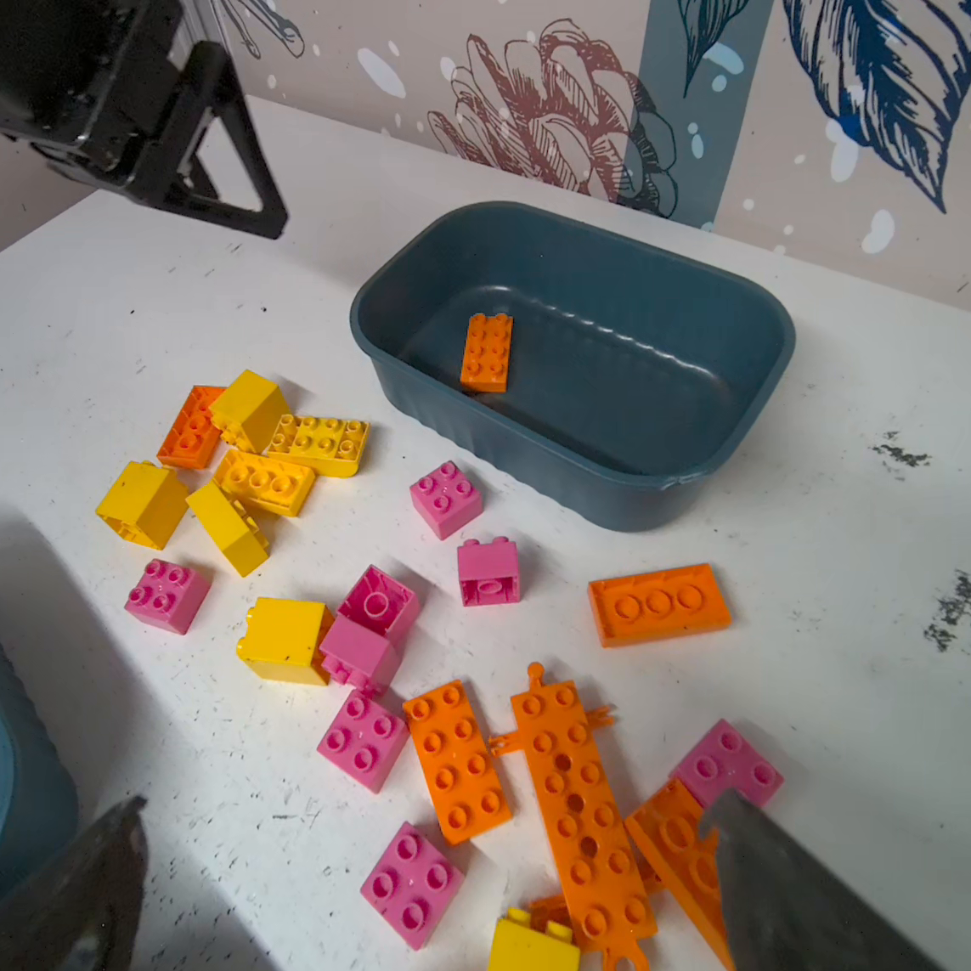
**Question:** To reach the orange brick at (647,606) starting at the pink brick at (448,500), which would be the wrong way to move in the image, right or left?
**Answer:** Left.

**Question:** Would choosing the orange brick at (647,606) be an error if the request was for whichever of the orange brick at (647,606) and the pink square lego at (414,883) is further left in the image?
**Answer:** Yes.

